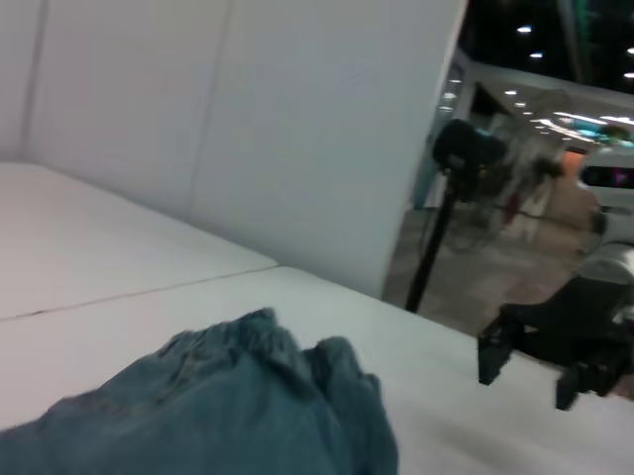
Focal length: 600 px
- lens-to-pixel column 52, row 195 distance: 39.0 inches
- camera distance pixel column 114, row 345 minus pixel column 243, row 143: -19.4 inches
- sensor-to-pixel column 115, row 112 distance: 43.5 inches
